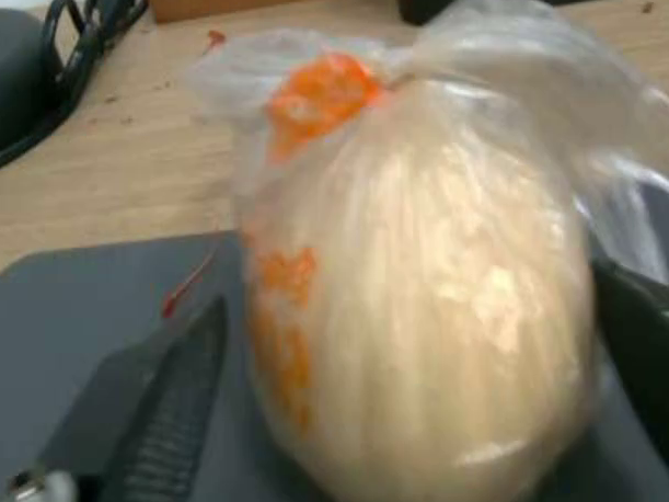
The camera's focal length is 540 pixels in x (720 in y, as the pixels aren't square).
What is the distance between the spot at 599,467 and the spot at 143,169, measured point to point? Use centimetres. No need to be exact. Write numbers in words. Twenty centimetres.
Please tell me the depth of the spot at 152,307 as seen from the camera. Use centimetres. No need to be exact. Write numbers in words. Eighteen centimetres.
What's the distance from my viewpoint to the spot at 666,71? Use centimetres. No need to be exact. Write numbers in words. Twenty-three centimetres.
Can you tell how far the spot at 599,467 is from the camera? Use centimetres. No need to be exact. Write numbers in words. Twelve centimetres.
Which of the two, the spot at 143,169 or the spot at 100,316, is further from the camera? The spot at 143,169.
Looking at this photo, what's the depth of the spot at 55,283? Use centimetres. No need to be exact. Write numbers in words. Twenty centimetres.
